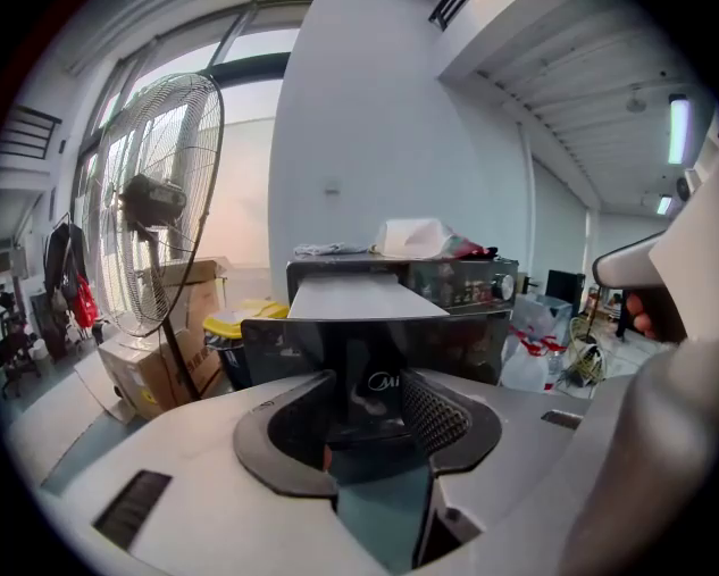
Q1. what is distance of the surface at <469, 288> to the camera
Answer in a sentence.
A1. In this image, the depth of the surface at <469, 288> is roughly 333mm.

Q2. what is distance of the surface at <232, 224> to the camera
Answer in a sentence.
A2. In this image, the depth of the surface at <232, 224> is roughly 1155mm.

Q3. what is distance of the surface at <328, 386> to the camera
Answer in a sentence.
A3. In this image, the depth of the surface at <328, 386> is roughly 85mm.

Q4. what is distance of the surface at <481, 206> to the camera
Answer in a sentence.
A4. In this image, the depth of the surface at <481, 206> is roughly 1152mm.

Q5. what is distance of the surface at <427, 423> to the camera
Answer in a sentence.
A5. In this image, the depth of the surface at <427, 423> is roughly 66mm.

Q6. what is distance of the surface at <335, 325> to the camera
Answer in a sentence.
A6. In this image, the depth of the surface at <335, 325> is roughly 90mm.

